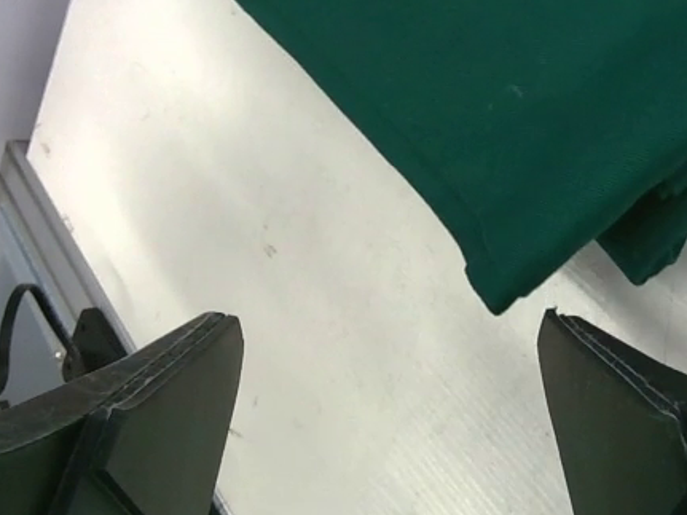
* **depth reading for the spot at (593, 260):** 8.1 inches
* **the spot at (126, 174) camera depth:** 16.6 inches
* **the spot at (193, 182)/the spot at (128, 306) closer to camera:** the spot at (193, 182)
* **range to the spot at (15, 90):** 21.1 inches
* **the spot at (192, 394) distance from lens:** 5.0 inches
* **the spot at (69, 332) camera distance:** 19.0 inches
